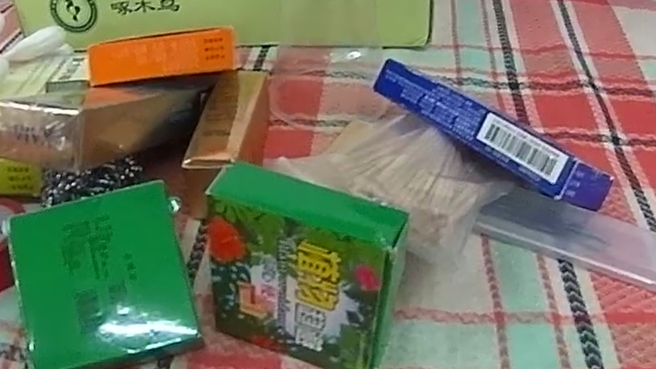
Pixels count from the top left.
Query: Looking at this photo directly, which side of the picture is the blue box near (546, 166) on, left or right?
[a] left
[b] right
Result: [b] right
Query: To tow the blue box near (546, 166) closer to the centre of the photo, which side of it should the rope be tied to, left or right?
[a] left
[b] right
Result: [a] left
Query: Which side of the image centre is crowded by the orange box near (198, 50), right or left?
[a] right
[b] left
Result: [b] left
